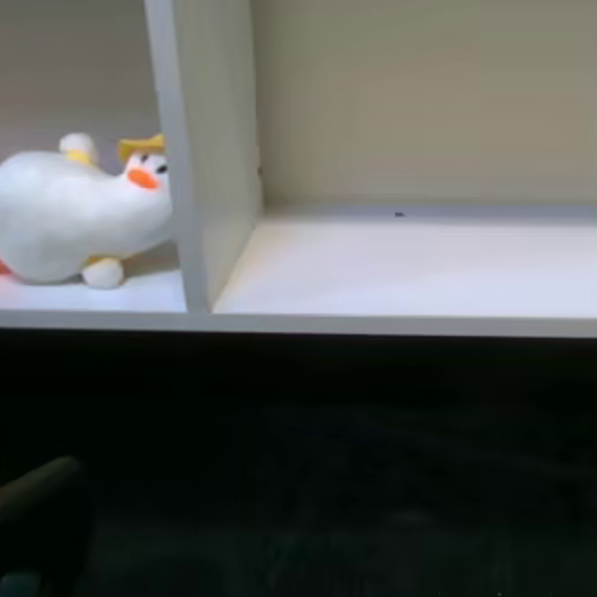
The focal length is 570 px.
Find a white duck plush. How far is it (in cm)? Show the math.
Location: (75, 216)
Endpoints: (34, 281), (37, 152)
Span in the image = √((37 − 34)² + (281 − 152)²) = 129 px
Actual span ≈ 7.2 cm
Distance from the camera = focal length × actual span / span in the image = 570 × 7.2 / 129 = 31.8 cm
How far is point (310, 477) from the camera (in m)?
0.315
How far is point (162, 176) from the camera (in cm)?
30.6
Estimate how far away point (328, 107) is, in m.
0.438
